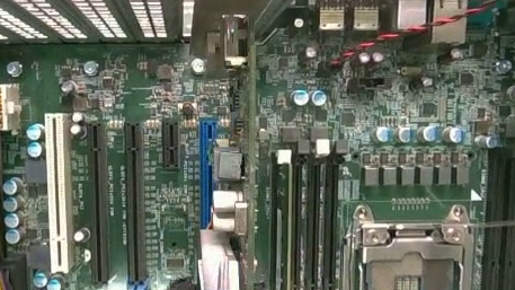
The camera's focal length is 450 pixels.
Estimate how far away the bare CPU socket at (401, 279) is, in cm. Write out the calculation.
Physical span ~ 6.7 cm
Endpoints: (358, 279), (471, 279)
Span in pixels = 471 - 358 = 113 px
Depth = focal length * physical span / span in pixels = 450 * 6.7 / 113 = 26.7 cm
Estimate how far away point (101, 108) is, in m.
0.245
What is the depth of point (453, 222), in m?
0.253
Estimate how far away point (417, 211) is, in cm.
25.3
